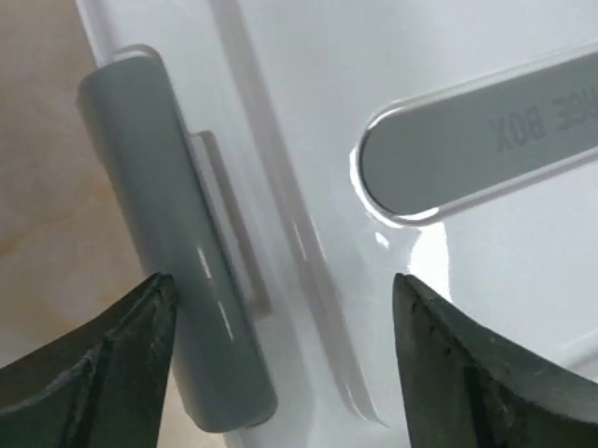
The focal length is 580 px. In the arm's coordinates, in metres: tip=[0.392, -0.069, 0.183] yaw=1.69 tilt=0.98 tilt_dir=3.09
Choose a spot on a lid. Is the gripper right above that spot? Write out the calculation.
Lid: at (507, 97)
Where the gripper would land: (274, 288)
Offset right in the image ≈ 0.077 m
Offset up in the image ≈ 0.060 m
Image right, in the arm's axes = (cos(yaw), sin(yaw)) = (cos(1.69), sin(1.69)) = (-0.119, 0.993)
Image up, in the arm's axes = (-sin(yaw), cos(yaw)) = (-0.993, -0.119)
Move = offset right × image right + offset up × image up = 0.077 × (-0.119, 0.993) + 0.060 × (-0.993, -0.119) = (-0.069, 0.069) m
New position = tip + move = (0.392, -0.069) + (-0.069, 0.069) = (0.323, 0.000) m
Distance to move = √((-0.069)² + 0.069²) = 0.098 m
Lined up (within 0.02 m)? 0.098 ≥ 0.02, so no
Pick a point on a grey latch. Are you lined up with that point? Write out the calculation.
Grey latch: at (127, 100)
Where the gripper would land: (274, 288)
Offset right in the image ≈ -0.040 m
Offset up in the image ≈ 0.049 m
Image right, in the arm's axes = (cos(yaw), sin(yaw)) = (cos(1.69), sin(1.69)) = (-0.119, 0.993)
Image up, in the arm's axes = (-sin(yaw), cos(yaw)) = (-0.993, -0.119)
Move = offset right × image right + offset up × image up = -0.040 × (-0.119, 0.993) + 0.049 × (-0.993, -0.119) = (-0.044, -0.046) m
New position = tip + move = (0.392, -0.069) + (-0.044, -0.046) = (0.348, -0.115) m
Distance to move = √((-0.044)² + (-0.046)²) = 0.064 m
Lined up (within 0.02 m)? 0.064 ≥ 0.02, so no
